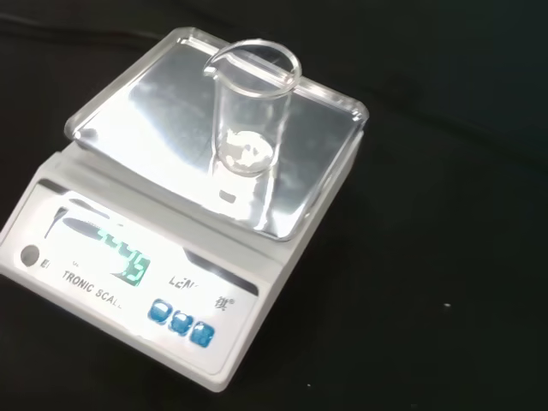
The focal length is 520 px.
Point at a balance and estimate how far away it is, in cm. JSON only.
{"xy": [166, 229], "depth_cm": 36.1}
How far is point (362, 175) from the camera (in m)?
0.488
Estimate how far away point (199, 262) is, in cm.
35.2
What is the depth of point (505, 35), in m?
0.638
